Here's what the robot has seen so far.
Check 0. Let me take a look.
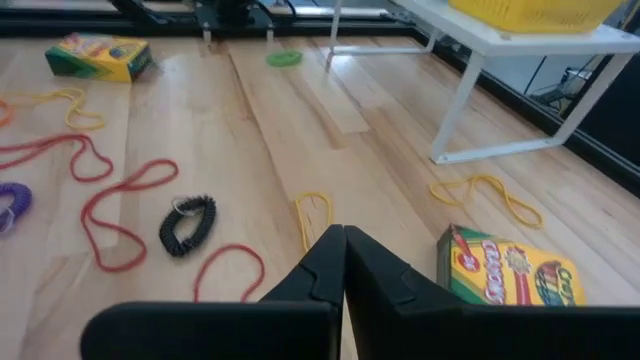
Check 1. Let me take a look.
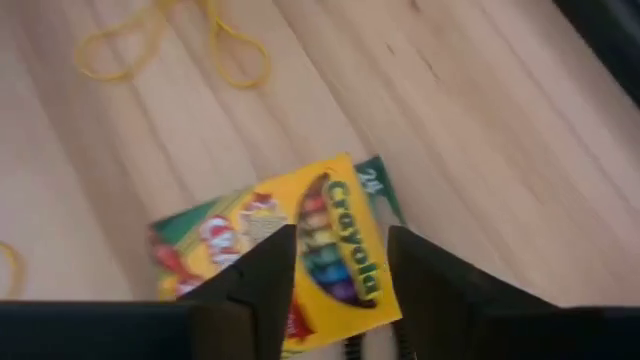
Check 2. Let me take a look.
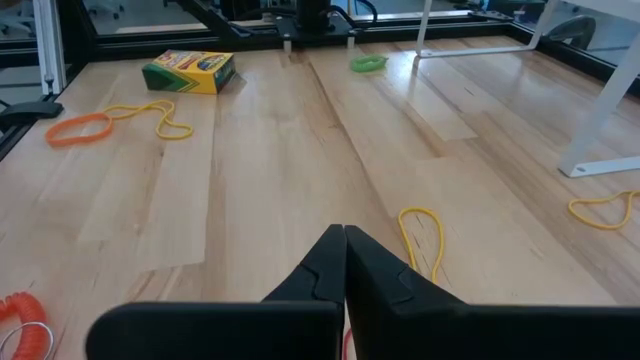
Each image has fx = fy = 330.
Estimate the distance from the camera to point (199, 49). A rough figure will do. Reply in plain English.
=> The z-distance from the camera to point (199, 49) is 52 centimeters.
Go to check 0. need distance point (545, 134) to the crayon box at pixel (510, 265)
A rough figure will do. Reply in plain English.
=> The actual distance between point (545, 134) and the crayon box at pixel (510, 265) is close to 30 centimeters.
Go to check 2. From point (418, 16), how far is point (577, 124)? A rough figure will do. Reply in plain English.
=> Measured in 3D, the distance from point (418, 16) to point (577, 124) is 39 centimeters.
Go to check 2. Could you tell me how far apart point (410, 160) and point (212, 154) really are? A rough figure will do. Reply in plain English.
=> Point (212, 154) lies at a distance from point (410, 160) of about 19 centimeters.
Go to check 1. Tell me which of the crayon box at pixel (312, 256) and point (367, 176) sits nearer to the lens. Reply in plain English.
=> Of the crayon box at pixel (312, 256) and point (367, 176), the one in front from the camera's view is the crayon box at pixel (312, 256).
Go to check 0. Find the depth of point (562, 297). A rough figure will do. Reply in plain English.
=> The image puts point (562, 297) at a depth of 22 centimeters.
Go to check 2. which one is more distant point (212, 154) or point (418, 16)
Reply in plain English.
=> Looking at point (212, 154) and point (418, 16), the one further back is point (418, 16).
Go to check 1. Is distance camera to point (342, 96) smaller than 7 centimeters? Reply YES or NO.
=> NO
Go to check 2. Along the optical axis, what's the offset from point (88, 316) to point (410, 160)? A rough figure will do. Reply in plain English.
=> Relative to the camera, point (410, 160) is deeper than point (88, 316) by 12 centimeters.
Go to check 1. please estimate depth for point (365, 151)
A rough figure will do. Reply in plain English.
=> The estimated depth of point (365, 151) from the camera is 17 centimeters.
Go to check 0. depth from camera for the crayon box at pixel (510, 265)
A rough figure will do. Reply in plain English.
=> The camera sees the crayon box at pixel (510, 265) at a depth of 24 centimeters.
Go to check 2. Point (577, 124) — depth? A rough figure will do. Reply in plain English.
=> The camera is separated from point (577, 124) by 36 centimeters.
